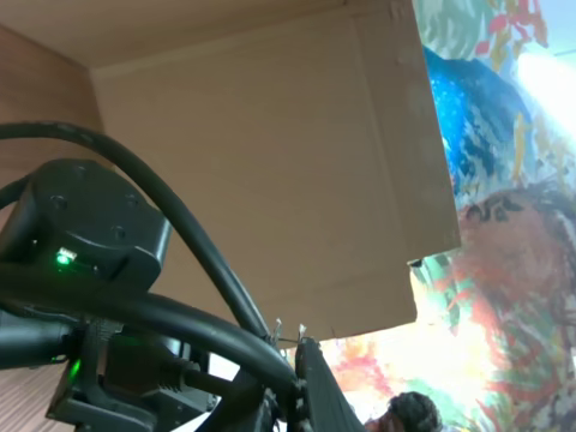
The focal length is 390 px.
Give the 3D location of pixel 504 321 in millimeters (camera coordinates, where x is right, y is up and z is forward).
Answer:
(1335, -648, 2377)

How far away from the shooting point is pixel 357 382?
2.480 metres

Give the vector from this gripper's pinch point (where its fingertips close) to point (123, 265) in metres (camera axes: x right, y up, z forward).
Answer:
(-0.076, 0.011, 0.085)

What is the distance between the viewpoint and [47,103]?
73.7cm

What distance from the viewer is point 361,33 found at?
901mm

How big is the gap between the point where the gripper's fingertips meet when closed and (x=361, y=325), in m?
0.951

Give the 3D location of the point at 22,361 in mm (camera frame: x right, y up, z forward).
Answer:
(-136, -75, 197)

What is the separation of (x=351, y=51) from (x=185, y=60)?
38.9cm

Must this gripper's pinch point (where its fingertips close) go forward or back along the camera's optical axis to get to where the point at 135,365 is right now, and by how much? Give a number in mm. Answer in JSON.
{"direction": "forward", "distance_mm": 118}

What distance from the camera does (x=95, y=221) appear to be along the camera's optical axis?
0.561ft

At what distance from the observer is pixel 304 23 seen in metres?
0.900

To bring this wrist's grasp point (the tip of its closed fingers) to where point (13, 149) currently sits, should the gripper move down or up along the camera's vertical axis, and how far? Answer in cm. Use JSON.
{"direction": "up", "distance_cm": 14.2}

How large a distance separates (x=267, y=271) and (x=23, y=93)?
61.5 cm

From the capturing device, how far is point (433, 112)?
3.003ft

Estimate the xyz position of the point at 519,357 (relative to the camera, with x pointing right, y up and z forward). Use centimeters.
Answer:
(142.7, -87.1, 237.5)

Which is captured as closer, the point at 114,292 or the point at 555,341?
the point at 114,292

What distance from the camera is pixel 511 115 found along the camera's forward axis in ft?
7.605

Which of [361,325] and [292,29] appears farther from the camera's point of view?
[361,325]

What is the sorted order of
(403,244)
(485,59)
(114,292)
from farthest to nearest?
(485,59), (403,244), (114,292)

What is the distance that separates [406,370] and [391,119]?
2.008m

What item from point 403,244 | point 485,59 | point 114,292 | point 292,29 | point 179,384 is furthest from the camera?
point 485,59

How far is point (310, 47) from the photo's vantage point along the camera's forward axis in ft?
2.976

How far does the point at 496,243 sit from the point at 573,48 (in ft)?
3.790

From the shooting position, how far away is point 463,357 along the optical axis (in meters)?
2.412

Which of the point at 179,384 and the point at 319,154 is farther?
the point at 319,154

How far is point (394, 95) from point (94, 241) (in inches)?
34.40

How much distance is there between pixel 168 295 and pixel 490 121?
2.180 m
